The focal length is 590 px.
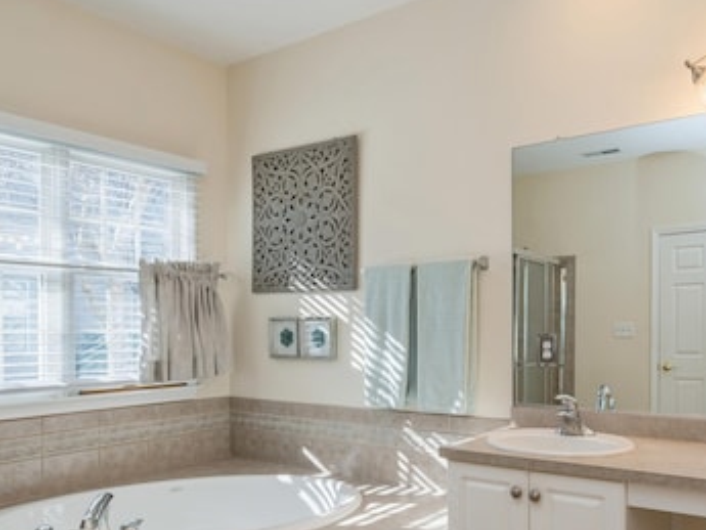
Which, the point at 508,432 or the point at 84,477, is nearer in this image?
the point at 508,432

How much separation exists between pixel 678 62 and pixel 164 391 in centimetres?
278

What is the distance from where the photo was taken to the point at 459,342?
242 centimetres

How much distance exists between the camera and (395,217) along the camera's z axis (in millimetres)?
2783

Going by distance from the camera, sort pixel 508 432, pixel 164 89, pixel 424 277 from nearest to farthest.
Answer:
pixel 508 432
pixel 424 277
pixel 164 89

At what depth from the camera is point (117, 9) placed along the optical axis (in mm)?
3086

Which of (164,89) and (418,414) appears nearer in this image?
(418,414)

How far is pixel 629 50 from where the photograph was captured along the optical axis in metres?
2.14

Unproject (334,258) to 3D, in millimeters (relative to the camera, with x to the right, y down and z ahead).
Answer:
(-73, -20, 3001)

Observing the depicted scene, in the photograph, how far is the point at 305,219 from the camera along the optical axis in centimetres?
315

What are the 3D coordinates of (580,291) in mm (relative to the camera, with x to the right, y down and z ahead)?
(894, 104, 2192)

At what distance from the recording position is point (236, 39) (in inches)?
131

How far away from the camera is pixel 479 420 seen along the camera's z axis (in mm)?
2384

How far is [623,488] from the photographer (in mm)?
1516

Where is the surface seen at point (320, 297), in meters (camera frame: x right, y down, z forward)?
(-0.15, 0.18, 3.08)

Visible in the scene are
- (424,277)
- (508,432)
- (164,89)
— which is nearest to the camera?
(508,432)

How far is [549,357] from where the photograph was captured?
224 centimetres

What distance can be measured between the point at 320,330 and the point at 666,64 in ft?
6.32

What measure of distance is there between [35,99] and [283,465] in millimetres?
2036

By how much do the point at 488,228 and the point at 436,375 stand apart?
0.67 m

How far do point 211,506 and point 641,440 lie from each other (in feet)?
6.41

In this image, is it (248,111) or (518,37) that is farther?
(248,111)

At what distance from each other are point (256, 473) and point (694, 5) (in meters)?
2.74
